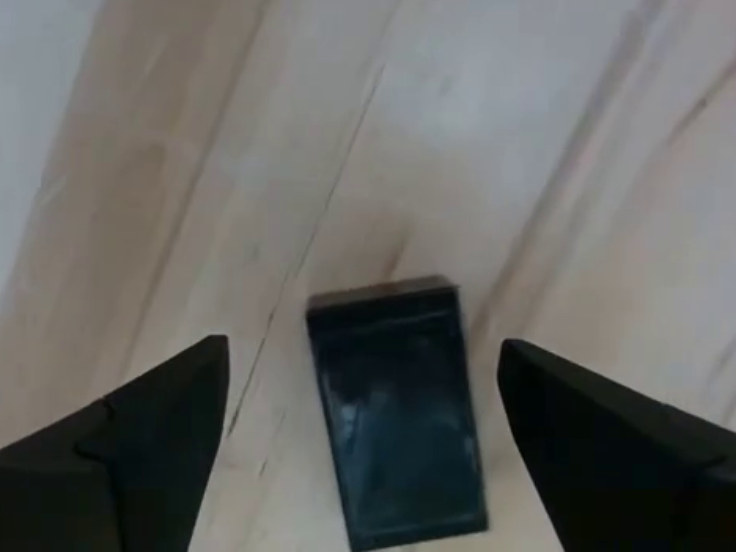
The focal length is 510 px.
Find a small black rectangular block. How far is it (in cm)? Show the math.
Location: (395, 409)
Endpoints: (327, 425), (471, 401)
Span in pixels = sqrt((471 - 327)**2 + (425 - 401)**2) = 146 px
True span ~ 3.4 cm
Depth = focal length * true span / span in pixels = 510 * 3.4 / 146 = 11.9 cm
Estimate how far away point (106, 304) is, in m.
0.130
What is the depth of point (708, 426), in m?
0.068
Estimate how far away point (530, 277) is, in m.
0.128
